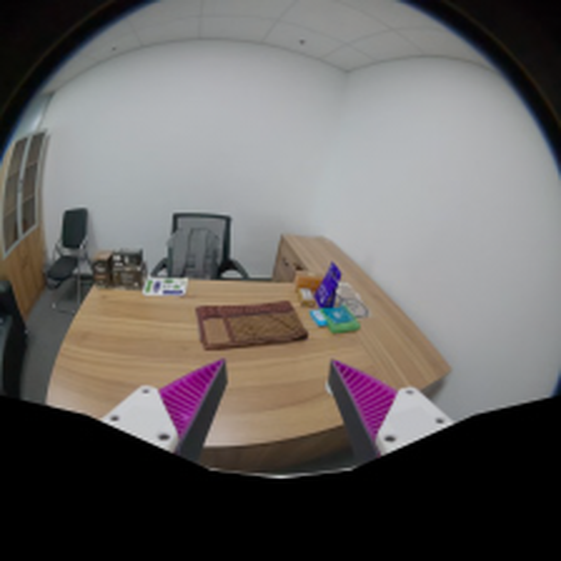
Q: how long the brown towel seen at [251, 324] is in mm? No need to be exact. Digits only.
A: 368
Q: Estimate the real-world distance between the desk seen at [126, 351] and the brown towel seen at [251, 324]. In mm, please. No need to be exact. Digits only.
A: 444
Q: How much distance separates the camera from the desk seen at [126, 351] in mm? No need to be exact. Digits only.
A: 517
